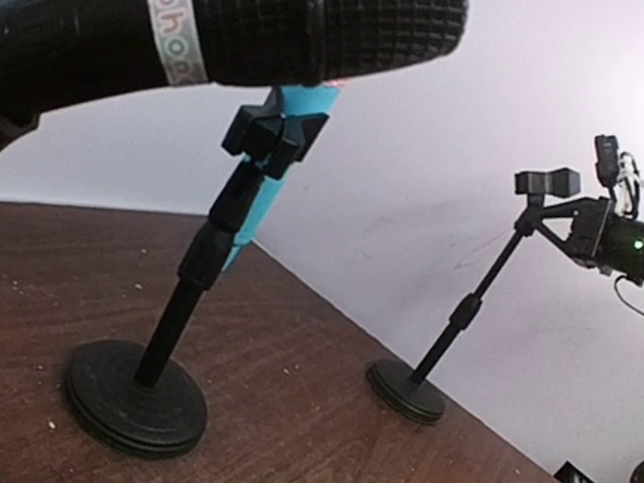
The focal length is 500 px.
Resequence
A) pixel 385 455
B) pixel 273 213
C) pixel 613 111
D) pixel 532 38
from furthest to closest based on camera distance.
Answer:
1. pixel 273 213
2. pixel 532 38
3. pixel 613 111
4. pixel 385 455

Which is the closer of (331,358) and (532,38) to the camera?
(331,358)

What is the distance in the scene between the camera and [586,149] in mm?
653

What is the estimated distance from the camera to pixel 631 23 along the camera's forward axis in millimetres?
616

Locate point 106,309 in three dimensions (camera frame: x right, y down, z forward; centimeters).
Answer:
(-19.2, 5.9, 41.6)

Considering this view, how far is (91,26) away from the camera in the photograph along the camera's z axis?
3.72 inches

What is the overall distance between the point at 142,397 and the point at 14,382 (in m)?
0.090

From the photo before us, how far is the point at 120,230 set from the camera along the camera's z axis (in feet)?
1.875

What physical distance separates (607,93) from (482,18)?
228mm

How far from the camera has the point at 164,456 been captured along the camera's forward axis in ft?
0.981

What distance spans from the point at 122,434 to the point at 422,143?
0.619m

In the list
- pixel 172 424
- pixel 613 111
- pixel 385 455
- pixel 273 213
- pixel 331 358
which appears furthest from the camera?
pixel 273 213

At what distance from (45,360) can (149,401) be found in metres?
0.084

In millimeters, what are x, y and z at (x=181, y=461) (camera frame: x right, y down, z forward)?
(-96, 148, 308)

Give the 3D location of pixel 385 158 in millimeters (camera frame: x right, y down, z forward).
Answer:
(100, -132, 787)

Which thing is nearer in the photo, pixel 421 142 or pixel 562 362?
pixel 562 362

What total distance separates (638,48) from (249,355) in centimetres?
69.1

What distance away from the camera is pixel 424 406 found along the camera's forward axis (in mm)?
563

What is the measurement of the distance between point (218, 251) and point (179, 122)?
17.20 inches

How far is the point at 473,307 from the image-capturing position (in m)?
0.560

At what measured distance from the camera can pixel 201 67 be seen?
0.105 m

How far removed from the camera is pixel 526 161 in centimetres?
69.2

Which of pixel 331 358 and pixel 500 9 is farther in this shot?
pixel 500 9
